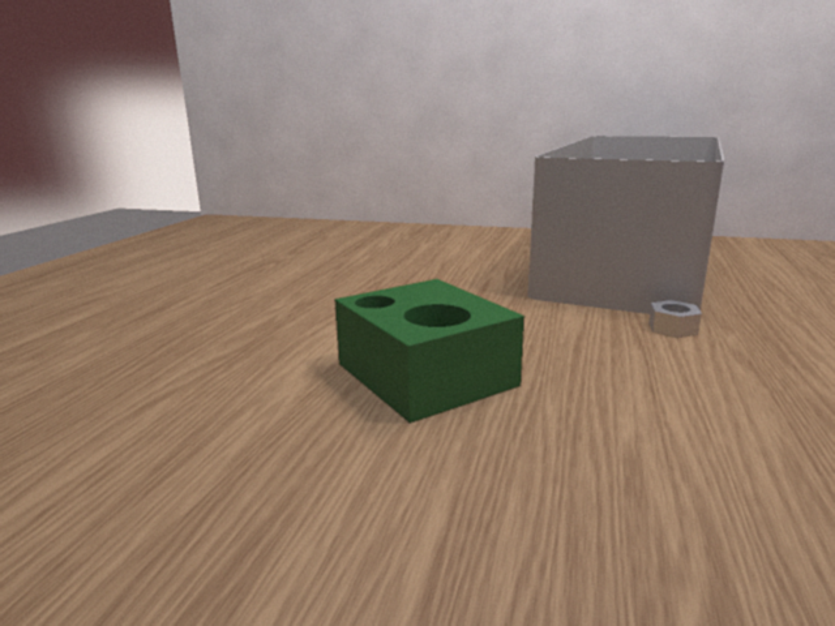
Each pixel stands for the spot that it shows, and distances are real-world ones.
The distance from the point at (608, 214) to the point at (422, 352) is 0.28 m.
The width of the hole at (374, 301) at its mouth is 0.03 m.
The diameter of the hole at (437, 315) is 0.05 m.
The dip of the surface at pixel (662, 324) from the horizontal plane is 90°.
